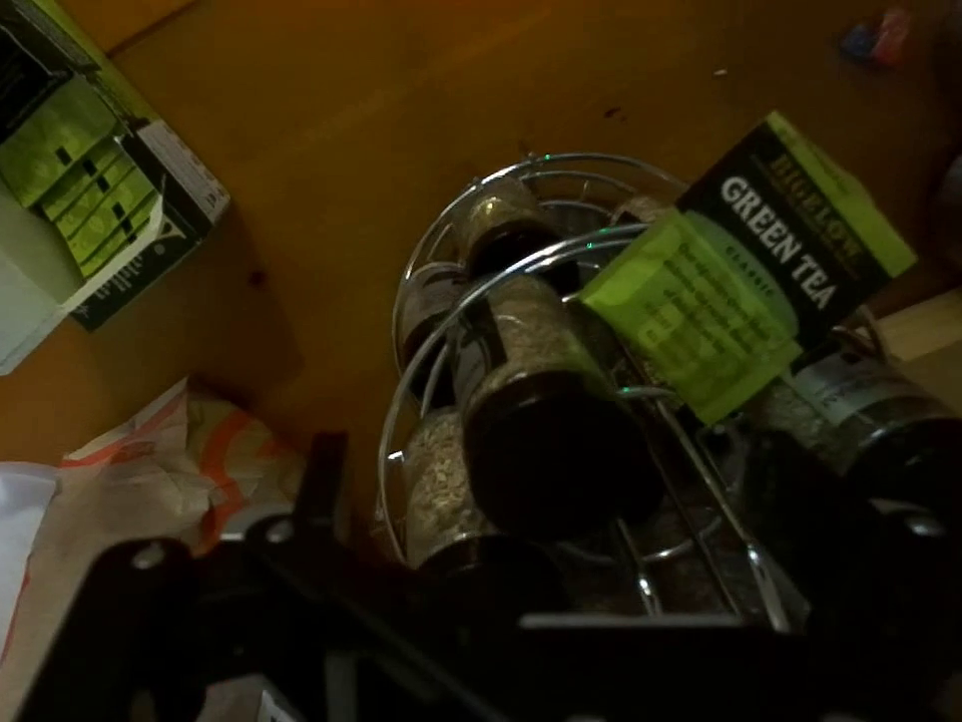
Question: Test: the green tea packet located at (70, 121) width greater than 5 centimetres? Write 1 for yes and 0 for no.
Answer: 0

